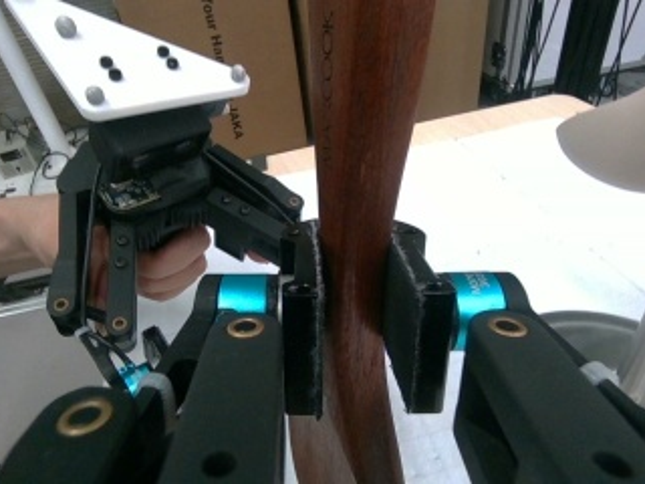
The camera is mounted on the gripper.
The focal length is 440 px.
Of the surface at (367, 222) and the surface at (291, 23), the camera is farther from the surface at (291, 23).
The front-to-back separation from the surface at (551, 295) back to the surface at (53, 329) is 94 centimeters.
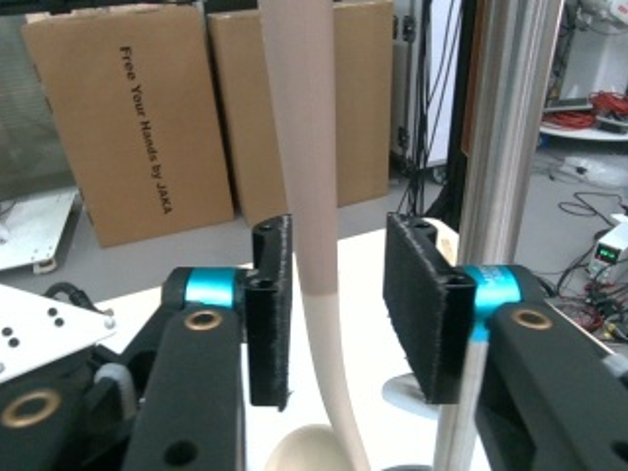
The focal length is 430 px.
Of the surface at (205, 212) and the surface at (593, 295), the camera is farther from the surface at (205, 212).
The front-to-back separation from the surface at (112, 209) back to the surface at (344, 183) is 29 centimeters.
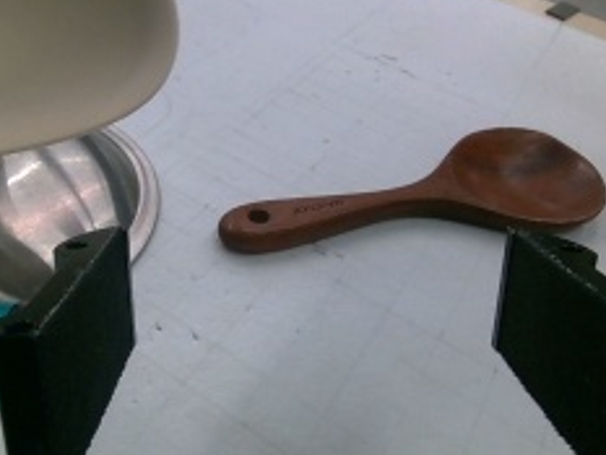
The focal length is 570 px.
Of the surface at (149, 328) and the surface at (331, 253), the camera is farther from the surface at (331, 253).
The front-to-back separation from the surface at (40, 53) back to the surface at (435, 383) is 3 centimeters.
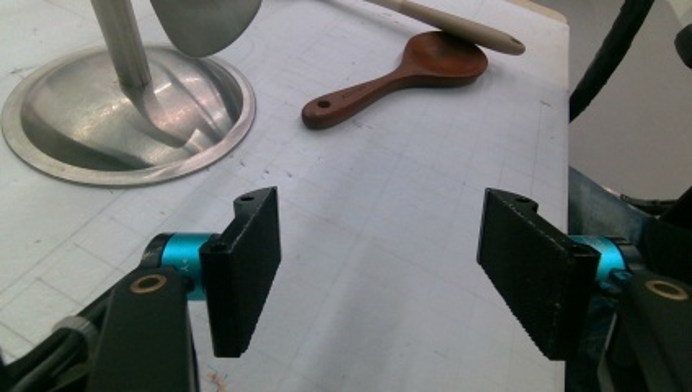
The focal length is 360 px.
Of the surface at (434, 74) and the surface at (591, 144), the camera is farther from the surface at (591, 144).
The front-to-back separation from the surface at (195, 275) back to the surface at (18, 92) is 15 centimeters.
